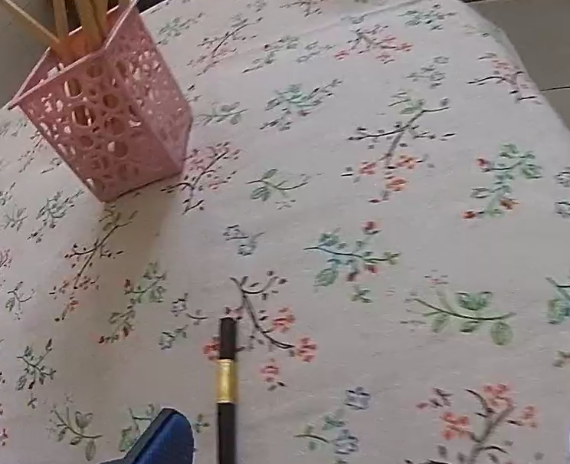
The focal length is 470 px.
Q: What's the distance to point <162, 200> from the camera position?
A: About 29.1 centimetres.
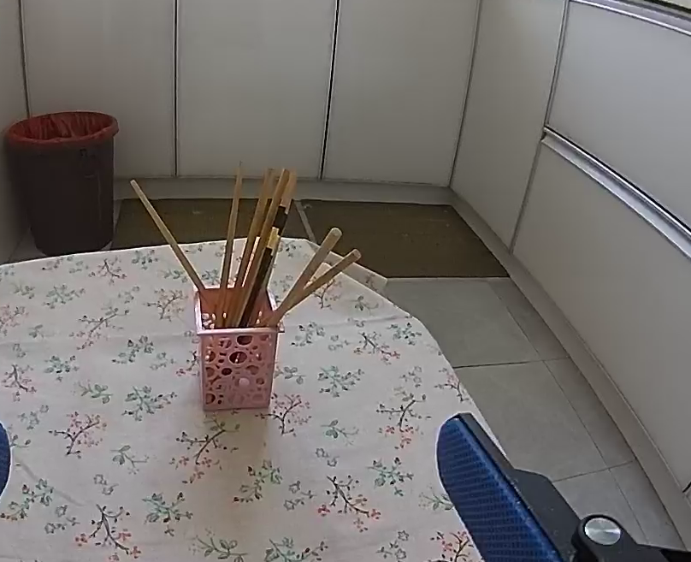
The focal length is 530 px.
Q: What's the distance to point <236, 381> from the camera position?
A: About 48.4 centimetres.
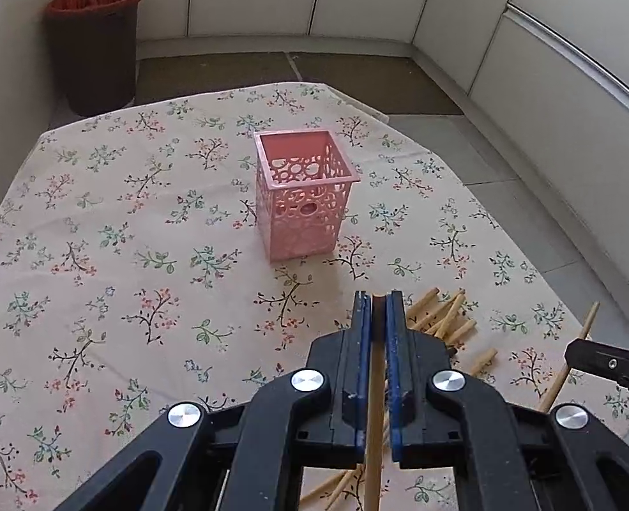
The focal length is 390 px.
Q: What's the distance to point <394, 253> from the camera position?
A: About 40.8 centimetres.
